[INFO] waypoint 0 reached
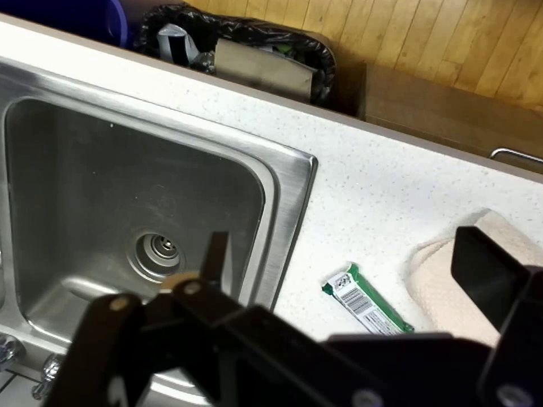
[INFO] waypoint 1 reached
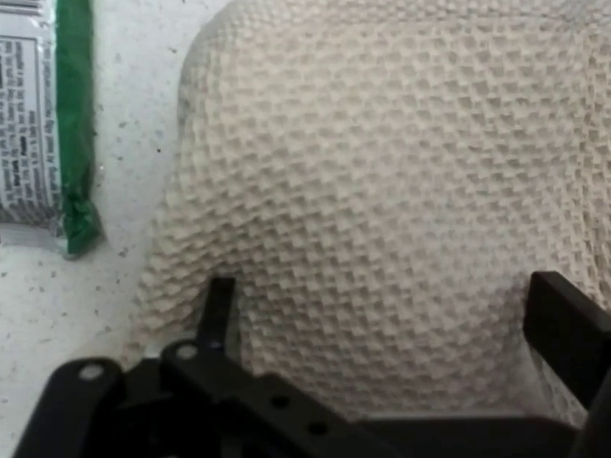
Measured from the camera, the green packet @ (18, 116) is 16.7 centimeters away.
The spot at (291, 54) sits 15.3 centimeters from the camera.
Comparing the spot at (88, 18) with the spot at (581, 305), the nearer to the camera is the spot at (581, 305).
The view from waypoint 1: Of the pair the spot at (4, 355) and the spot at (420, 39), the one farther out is the spot at (4, 355).
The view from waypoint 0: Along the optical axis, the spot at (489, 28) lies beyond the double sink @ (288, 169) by 58.7 centimeters.
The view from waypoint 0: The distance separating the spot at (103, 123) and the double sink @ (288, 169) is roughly 23.6 centimeters.
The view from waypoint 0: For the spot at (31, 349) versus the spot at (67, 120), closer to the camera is the spot at (67, 120).
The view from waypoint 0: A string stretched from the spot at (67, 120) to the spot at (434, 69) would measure 94.8 centimeters.
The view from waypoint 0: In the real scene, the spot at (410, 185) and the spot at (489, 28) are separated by 82.6 centimeters, point to point.
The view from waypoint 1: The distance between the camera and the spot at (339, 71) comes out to 15.3 centimeters.
